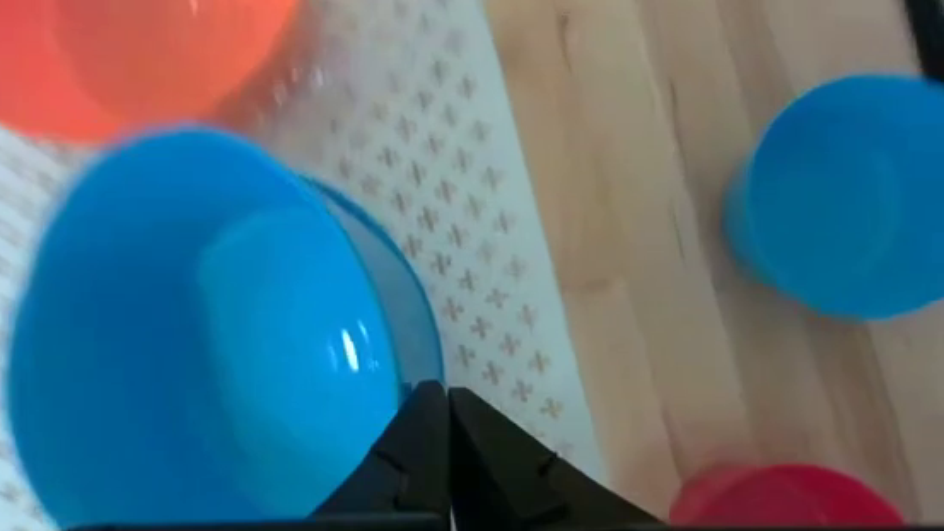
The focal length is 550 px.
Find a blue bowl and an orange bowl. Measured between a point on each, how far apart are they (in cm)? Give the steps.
Blue bowl: at (835, 212), depth ≈ 30.4 cm
Orange bowl: at (81, 69), depth ≈ 18.1 cm
Offset across the image ≈ 34.8 cm
Depth offset = 30.4 − 18.1 = 12.3 cm
Distance = √(offset across the image² + depth offset²) = √(34.8² + 12.3²) = 36.9 cm
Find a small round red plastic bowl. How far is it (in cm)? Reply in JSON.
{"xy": [779, 495], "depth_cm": 30.5}
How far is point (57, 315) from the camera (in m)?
0.157
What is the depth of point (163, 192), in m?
0.155
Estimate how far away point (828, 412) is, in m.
0.310
